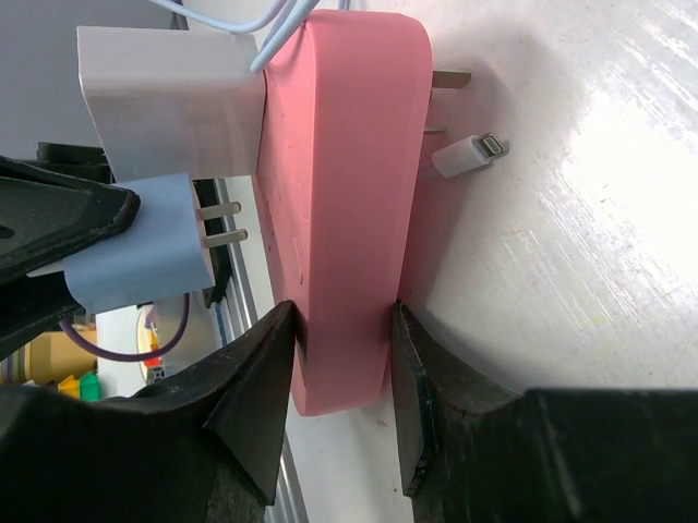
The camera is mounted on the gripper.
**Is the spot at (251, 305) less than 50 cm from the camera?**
yes

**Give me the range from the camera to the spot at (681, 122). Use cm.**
about 8 cm

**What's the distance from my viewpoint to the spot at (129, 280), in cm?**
about 14 cm

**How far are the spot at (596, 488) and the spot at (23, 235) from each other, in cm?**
about 16 cm

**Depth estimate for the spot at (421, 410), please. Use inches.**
about 3 in

